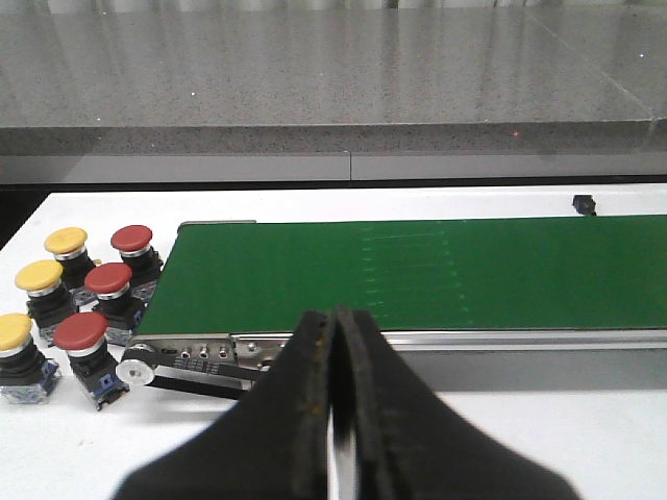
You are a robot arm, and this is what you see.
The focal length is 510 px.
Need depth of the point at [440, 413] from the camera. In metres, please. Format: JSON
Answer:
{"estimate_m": 0.075}
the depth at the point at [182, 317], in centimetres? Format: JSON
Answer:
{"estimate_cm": 41.1}
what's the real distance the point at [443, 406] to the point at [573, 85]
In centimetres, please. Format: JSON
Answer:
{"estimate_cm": 75.6}
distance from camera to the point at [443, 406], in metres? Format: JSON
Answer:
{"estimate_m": 0.077}
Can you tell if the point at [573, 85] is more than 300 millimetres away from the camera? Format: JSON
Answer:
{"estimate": true}
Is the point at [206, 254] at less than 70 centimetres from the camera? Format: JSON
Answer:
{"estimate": true}
